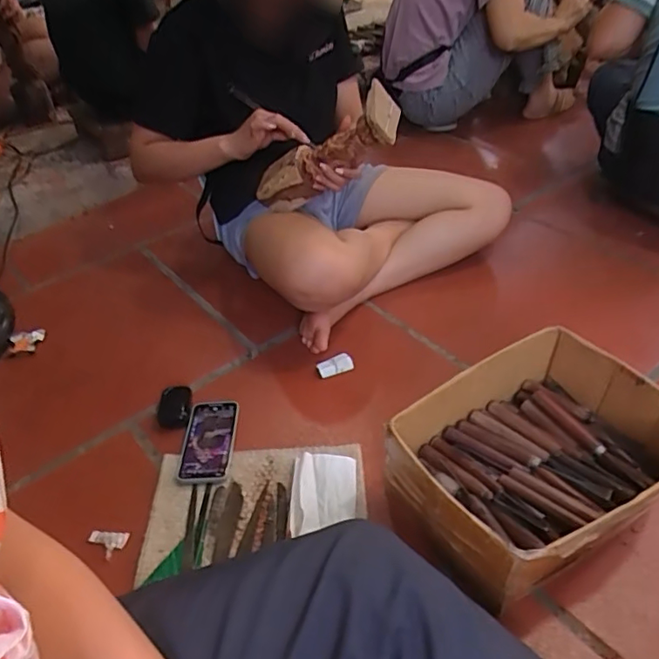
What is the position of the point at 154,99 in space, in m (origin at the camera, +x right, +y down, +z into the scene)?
(-0.377, -0.493, 1.175)

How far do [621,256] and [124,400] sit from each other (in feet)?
3.39

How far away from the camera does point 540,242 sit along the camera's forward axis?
119.6 cm

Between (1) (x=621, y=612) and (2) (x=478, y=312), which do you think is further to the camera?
(2) (x=478, y=312)

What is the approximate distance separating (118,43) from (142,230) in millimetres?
415

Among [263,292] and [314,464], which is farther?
[263,292]

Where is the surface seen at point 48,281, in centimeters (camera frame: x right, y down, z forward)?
(-61.2, -10.4, 116.3)

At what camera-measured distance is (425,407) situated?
704mm

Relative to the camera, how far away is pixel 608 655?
1.949 ft

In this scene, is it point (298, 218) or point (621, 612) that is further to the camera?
point (298, 218)

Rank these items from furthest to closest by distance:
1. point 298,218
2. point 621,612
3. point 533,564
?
point 298,218 > point 621,612 > point 533,564

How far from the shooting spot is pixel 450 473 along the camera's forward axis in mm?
711

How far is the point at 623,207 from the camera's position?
1.21 meters

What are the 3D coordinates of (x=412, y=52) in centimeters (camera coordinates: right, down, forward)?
(21.0, -69.9, 140.7)

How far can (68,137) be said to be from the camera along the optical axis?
1.56m

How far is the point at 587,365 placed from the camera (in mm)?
767

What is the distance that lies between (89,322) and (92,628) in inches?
31.27

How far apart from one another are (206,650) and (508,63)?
5.139 feet

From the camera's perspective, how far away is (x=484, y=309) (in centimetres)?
105.6

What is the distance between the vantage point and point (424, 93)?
1488 mm

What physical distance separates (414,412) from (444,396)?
5.0cm

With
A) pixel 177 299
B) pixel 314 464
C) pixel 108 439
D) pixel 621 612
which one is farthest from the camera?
pixel 177 299

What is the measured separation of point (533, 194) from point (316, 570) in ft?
3.73
